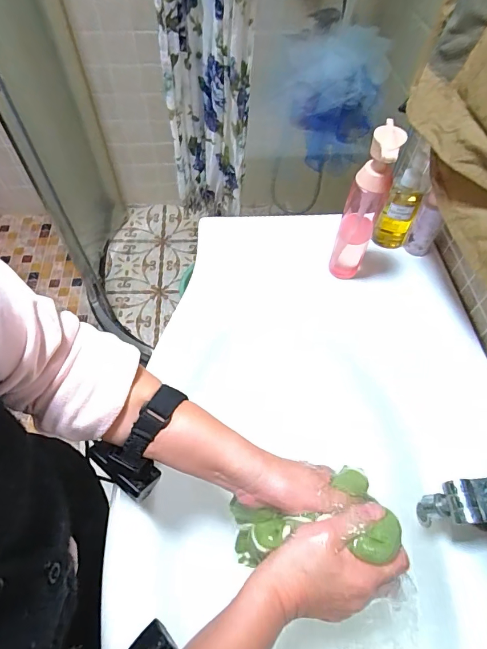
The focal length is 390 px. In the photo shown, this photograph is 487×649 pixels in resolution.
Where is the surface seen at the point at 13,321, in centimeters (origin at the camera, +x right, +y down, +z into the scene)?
(-16.3, -0.2, 27.5)

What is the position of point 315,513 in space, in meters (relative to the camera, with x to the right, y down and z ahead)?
(0.064, 0.169, 0.346)

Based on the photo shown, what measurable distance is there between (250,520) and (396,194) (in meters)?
0.533

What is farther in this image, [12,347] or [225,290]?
[225,290]

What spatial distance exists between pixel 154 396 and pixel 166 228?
1744 mm

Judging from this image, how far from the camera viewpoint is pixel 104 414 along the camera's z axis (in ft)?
1.079

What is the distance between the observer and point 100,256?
1.712m

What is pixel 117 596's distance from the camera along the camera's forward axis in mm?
440

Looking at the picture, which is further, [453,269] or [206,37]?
[453,269]

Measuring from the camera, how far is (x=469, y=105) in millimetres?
417

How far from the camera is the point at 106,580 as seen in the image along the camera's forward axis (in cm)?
44.7

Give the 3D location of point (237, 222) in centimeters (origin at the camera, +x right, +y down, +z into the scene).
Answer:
(-1.1, -18.6, 71.0)

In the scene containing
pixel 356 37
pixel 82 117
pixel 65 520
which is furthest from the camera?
pixel 82 117

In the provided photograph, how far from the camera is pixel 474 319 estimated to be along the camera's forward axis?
0.595 m

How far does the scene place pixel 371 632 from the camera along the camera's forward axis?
0.473 meters

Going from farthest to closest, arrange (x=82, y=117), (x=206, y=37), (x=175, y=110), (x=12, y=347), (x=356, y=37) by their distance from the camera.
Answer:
1. (x=82, y=117)
2. (x=356, y=37)
3. (x=175, y=110)
4. (x=206, y=37)
5. (x=12, y=347)

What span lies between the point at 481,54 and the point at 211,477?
0.501 metres

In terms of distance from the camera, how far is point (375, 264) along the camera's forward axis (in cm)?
67.0

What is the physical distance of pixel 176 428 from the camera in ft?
1.138

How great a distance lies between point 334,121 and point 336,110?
3.6 centimetres

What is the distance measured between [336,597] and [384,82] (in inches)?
30.33

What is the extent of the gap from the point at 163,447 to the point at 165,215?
1.850 meters

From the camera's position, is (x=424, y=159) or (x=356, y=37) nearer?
(x=424, y=159)
